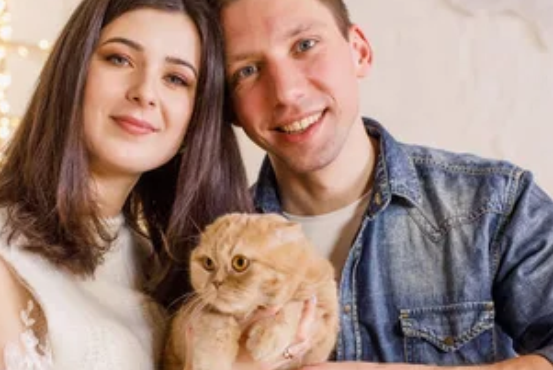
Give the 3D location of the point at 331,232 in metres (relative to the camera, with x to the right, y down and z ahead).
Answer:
(0.11, 0.10, 1.68)

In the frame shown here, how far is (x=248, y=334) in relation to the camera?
1.28 m

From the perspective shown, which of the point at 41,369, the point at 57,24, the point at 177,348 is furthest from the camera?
the point at 57,24

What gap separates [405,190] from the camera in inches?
63.2

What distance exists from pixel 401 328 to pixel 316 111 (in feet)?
1.41

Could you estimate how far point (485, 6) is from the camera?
8.63 ft

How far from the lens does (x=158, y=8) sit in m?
1.51

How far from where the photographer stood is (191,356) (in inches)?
49.0

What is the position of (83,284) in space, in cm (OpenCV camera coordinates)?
(-33, 17, 141)

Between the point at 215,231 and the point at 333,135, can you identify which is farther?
the point at 333,135

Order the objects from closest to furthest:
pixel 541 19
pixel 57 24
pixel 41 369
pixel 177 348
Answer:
pixel 41 369 → pixel 177 348 → pixel 541 19 → pixel 57 24

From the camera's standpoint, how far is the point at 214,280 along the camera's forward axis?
1.28 metres

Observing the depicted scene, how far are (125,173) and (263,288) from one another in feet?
1.30

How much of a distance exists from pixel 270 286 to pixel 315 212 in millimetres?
446

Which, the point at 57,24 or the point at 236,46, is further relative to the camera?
the point at 57,24

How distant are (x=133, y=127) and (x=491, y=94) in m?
1.51

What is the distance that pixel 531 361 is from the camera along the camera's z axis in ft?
4.52

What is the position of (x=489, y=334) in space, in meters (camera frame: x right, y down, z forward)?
(0.39, 0.27, 1.55)

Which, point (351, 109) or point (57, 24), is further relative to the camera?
point (57, 24)

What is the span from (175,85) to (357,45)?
0.48 meters

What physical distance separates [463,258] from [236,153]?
490mm

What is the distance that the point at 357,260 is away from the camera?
5.19ft

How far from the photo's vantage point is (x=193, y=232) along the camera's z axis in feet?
5.27
